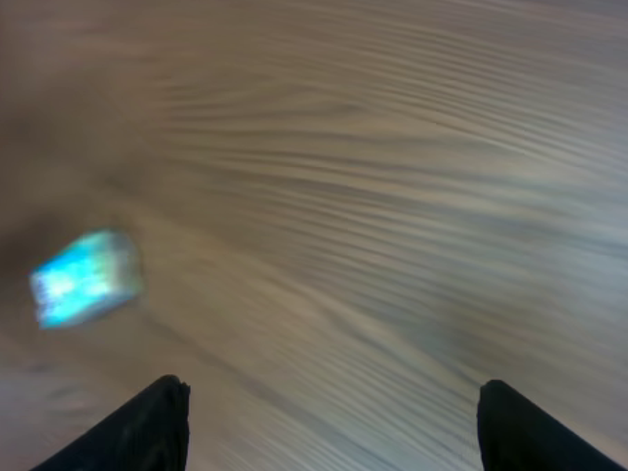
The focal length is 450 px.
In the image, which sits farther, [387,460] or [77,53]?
[77,53]

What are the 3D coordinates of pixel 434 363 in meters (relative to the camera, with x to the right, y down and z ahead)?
(0.069, 0.073, 0.250)

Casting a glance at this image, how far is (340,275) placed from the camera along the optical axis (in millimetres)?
280

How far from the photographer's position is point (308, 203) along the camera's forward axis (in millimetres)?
294

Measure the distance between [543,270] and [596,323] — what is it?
0.120 ft

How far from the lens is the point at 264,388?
0.298 metres

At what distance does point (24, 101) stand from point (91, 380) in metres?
0.269

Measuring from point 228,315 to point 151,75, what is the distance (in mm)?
204

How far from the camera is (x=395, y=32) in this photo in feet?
0.906

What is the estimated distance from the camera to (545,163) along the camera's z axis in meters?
0.232

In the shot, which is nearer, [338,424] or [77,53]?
[338,424]

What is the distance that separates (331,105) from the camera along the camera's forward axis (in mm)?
292

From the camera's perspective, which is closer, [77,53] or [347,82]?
[347,82]

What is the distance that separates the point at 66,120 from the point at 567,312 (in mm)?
419

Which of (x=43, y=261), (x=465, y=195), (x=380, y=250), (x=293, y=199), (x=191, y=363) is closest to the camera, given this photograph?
(x=465, y=195)

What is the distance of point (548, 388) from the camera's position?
22.3 centimetres

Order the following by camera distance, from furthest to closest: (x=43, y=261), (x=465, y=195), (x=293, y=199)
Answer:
(x=43, y=261) → (x=293, y=199) → (x=465, y=195)

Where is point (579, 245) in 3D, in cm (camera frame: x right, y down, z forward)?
(13.7, 0.5, 22.2)

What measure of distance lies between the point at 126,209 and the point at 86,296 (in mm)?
74

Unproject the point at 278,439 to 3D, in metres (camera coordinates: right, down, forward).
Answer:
(-0.023, 0.132, 0.291)

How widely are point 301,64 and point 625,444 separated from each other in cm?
28.7

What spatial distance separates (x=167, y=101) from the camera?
14.02 inches

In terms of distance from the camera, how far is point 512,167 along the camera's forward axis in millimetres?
239
